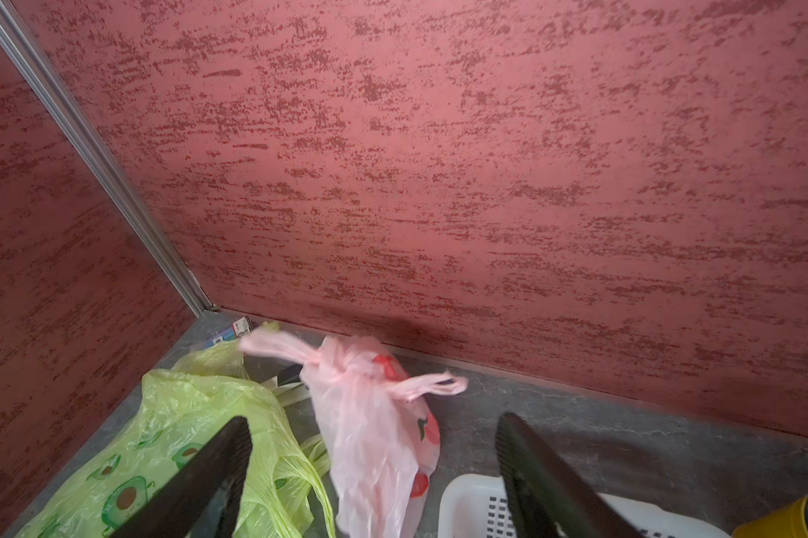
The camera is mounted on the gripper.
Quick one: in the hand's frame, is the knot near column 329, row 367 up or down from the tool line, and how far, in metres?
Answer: It's 0.179 m down in the gripper's frame.
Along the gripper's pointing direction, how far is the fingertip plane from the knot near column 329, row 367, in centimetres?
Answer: About 20.8 cm.
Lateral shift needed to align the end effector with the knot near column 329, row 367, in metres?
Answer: It's 0.048 m left.
